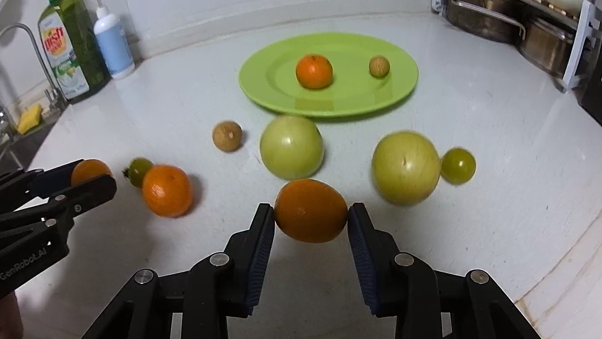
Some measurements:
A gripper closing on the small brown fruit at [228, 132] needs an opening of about 2.7 centimetres.
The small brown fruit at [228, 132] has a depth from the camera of 22.1 centimetres.
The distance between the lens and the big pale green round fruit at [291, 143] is 18.1 centimetres.
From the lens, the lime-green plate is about 30.7 centimetres away.
